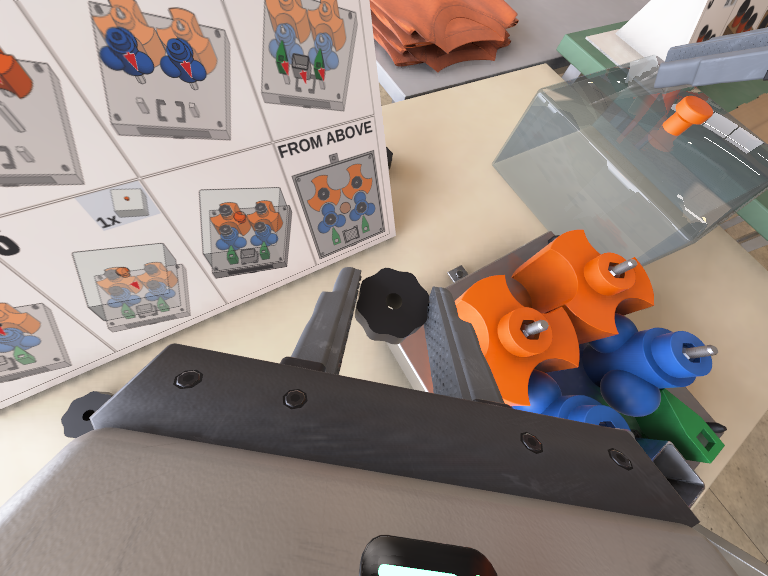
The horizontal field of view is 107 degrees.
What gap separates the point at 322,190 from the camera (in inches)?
11.21

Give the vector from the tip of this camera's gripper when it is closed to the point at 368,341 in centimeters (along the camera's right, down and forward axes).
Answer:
(-2.2, 5.6, 16.1)

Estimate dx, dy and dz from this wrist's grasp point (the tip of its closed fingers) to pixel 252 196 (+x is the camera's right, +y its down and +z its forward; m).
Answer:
(-0.123, -0.085, 0.102)

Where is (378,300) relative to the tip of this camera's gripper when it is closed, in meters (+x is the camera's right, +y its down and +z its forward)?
(-0.008, 0.003, -0.012)

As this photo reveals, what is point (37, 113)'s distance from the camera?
17.0cm

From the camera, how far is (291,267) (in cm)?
31.2

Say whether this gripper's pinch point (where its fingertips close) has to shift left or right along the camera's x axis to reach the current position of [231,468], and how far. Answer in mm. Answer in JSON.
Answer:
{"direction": "left", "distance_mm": 28}

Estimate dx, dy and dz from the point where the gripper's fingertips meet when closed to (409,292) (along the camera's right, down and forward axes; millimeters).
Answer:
(8, -1, -7)

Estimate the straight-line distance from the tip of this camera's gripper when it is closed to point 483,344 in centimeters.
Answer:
11.5

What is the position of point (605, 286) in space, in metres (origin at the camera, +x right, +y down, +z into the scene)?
(0.191, -0.001, 0.245)

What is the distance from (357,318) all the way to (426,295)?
38 mm

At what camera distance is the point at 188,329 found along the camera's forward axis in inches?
11.45

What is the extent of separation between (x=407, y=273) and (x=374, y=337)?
0.04 m

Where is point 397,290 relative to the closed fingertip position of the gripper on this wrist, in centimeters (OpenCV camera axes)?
(0.2, -0.2, -0.8)

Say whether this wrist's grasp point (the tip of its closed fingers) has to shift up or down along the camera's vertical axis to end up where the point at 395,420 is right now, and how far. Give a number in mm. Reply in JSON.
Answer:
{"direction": "down", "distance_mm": 24}

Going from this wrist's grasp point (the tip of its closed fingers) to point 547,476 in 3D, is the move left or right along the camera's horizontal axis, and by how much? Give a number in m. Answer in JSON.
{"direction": "right", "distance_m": 0.026}

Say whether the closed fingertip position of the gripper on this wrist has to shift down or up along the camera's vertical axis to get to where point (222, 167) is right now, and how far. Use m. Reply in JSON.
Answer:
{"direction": "up", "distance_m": 0.101}

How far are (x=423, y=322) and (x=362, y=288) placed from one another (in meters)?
0.04

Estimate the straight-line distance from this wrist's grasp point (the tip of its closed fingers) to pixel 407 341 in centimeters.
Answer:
13.7

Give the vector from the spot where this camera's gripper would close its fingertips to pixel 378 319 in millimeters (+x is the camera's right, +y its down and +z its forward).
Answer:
(-8, 12, -15)
